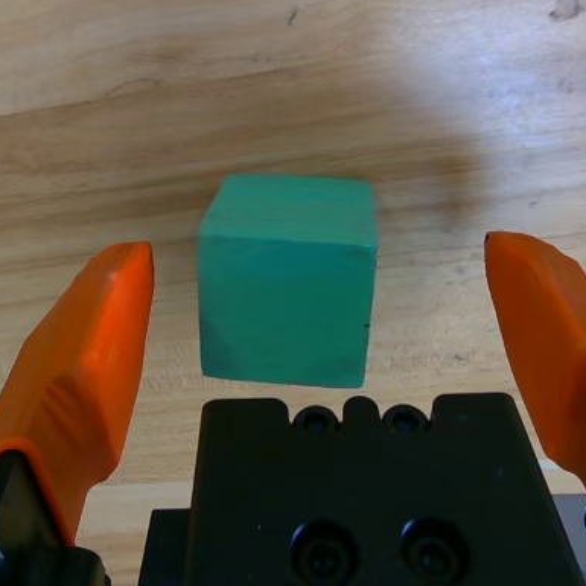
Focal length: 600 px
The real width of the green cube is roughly 0.040m.
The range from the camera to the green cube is 0.135m.
